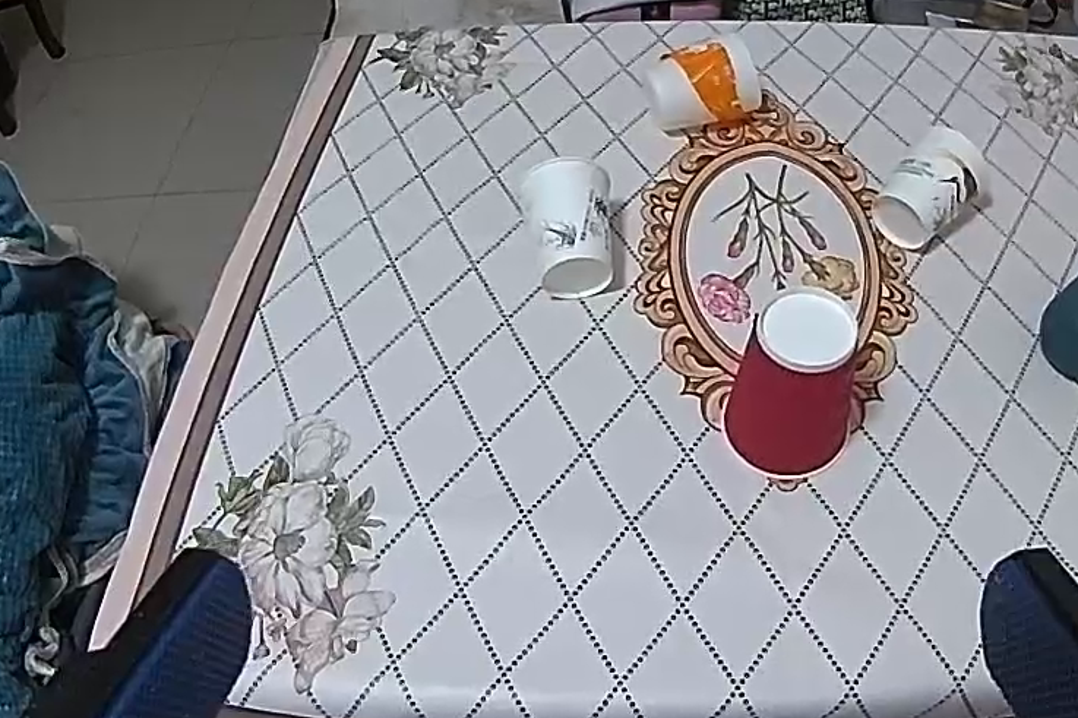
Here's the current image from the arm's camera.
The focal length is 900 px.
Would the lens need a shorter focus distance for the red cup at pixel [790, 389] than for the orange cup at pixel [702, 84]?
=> Yes.
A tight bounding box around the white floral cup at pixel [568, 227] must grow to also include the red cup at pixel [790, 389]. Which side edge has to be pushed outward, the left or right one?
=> Right.
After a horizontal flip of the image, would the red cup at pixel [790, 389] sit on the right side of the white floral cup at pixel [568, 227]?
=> No.
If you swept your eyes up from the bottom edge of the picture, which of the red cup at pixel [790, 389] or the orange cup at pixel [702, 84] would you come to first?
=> The red cup.
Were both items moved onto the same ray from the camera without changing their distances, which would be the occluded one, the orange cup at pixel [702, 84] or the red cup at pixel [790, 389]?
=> The orange cup.
